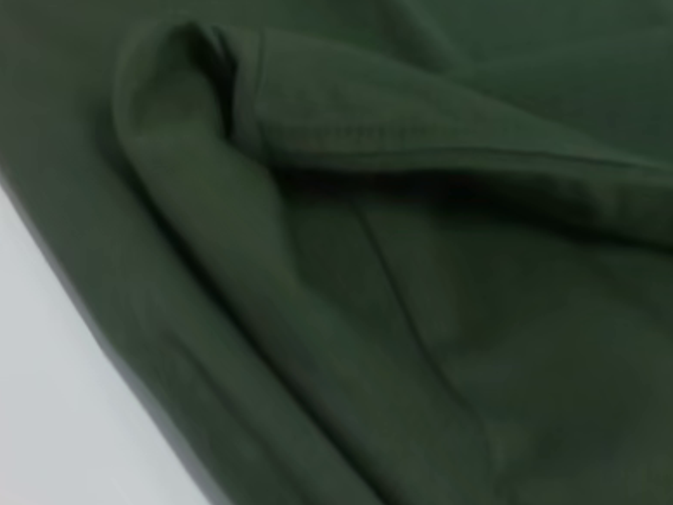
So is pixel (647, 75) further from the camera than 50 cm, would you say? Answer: nope
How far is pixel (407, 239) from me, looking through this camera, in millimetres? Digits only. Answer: 262
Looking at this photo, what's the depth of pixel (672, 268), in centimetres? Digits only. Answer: 27
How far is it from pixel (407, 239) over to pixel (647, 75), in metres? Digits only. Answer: 0.10
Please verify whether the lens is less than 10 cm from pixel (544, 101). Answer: nope
